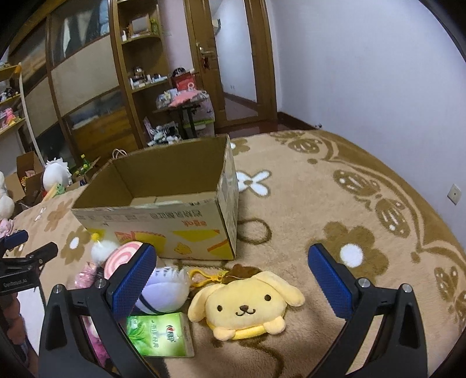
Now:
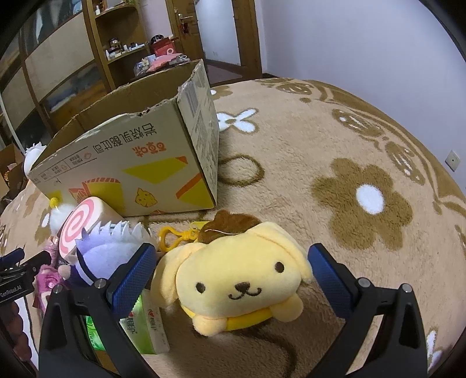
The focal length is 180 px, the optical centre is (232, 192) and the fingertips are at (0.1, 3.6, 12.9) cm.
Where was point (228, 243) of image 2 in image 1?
[238, 283]
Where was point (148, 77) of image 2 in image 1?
[183, 144]
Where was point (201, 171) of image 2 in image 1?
[228, 237]
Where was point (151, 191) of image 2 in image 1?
[189, 245]
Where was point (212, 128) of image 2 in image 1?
[234, 197]
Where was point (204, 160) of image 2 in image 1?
[229, 228]
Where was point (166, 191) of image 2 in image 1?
[200, 247]
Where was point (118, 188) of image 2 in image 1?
[162, 240]
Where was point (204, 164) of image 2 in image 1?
[230, 231]
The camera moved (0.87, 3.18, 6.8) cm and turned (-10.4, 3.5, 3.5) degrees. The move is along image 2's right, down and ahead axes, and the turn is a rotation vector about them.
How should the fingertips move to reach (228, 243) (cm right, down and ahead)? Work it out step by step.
Match in image 1: (238, 283)
Lens distortion: small
With the camera's turn undone = (238, 283) rotated by (10.4, -3.5, -3.5) degrees = (231, 245)
Shift in x = 231 − 228 = 3 px, too small to triangulate
Depth by eye ≈ 10.1 cm
Right of the camera = (x − centre x) × depth ÷ focal length = (228 − 232) × 10.1 ÷ 180 = -0.2 cm
Down from the camera = (y − centre y) × depth ÷ focal length = (243 − 192) × 10.1 ÷ 180 = 2.9 cm
From the fingertips = (right, down, depth) − fingertips = (-0.2, 2.9, 10.1) − (0.1, 3.6, 12.9) = (-0.3, -0.7, -2.8) cm
Is that point where the fingertips would close? maybe
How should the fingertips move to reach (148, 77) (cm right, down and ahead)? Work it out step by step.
Match in image 1: (183, 144)
Lens distortion: too large to triangulate
Depth by eye ≈ 18.3 cm
Right of the camera ≈ -11.2 cm
Down from the camera ≈ -15.3 cm
From the fingertips = (right, down, depth) − fingertips = (-11.2, -15.3, 18.3) − (0.1, 3.6, 12.9) = (-11.3, -18.9, 5.4) cm
Is that point where the fingertips would close? no
